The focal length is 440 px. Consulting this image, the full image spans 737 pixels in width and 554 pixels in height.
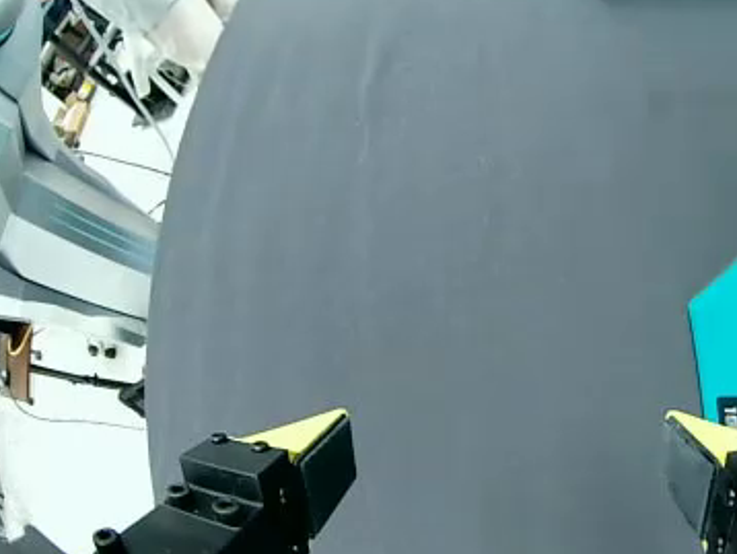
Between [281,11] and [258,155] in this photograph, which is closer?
[258,155]

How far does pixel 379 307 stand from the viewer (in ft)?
1.34

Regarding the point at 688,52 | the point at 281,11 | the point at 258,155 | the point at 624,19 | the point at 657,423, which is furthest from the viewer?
the point at 281,11

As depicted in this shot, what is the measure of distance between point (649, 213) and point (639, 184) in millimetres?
30

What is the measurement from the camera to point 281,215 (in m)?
0.50

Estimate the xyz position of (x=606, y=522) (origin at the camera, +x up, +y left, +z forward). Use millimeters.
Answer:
(-203, -173, 269)

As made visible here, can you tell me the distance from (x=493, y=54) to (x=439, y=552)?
20.35 inches

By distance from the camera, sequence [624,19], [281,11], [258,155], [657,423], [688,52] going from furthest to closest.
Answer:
1. [281,11]
2. [258,155]
3. [624,19]
4. [688,52]
5. [657,423]

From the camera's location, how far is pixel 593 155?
0.35 meters

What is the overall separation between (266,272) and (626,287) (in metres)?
0.37

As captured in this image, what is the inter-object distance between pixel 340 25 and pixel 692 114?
1.619ft

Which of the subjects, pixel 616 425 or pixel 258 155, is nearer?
pixel 616 425

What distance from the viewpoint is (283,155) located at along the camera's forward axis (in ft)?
1.74

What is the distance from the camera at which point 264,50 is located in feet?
2.09

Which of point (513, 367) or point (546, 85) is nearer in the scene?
point (513, 367)

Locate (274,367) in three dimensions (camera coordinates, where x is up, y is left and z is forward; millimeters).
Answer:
(-94, 103, 450)

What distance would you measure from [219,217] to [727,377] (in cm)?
57.3

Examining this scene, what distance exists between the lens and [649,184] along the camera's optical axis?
319 millimetres

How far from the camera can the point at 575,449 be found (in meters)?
0.30

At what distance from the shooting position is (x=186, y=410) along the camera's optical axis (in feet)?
1.65

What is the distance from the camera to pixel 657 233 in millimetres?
306

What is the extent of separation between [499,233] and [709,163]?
0.701 feet

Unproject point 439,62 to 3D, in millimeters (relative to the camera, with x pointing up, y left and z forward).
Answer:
(251, -70, 462)
